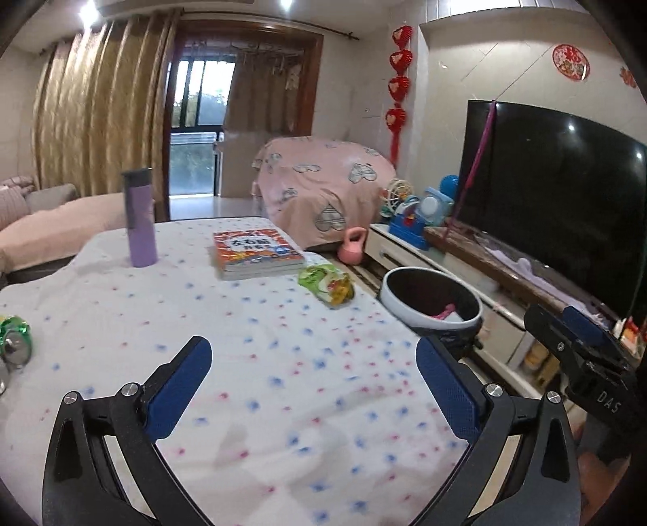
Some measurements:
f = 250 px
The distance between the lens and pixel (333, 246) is 69 in.
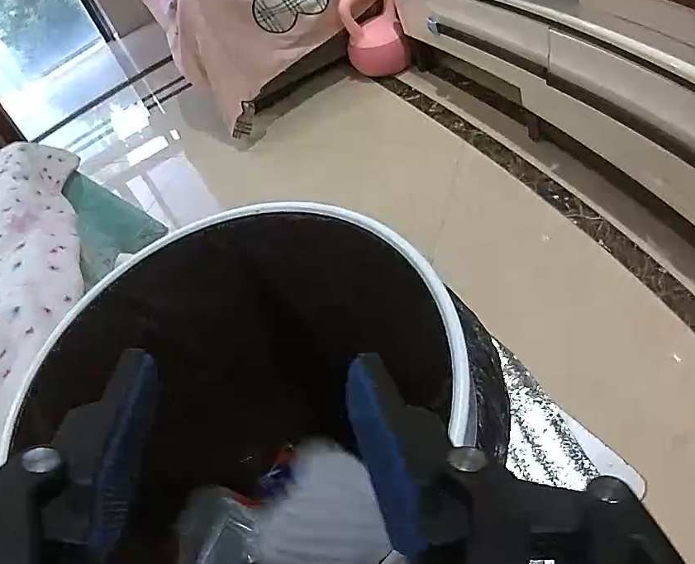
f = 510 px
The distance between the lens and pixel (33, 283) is 12 in.
